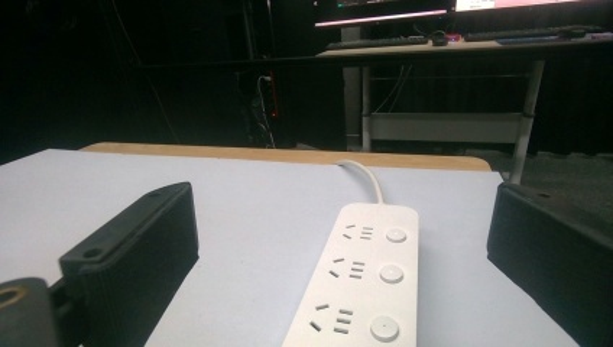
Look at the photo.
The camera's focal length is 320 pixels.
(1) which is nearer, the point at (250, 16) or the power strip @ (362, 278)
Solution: The power strip @ (362, 278)
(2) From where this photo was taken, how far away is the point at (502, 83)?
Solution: 1892 mm
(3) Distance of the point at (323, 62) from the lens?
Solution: 1113 mm
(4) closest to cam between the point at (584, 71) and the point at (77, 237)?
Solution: The point at (77, 237)
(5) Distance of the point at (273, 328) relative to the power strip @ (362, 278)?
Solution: 68 mm
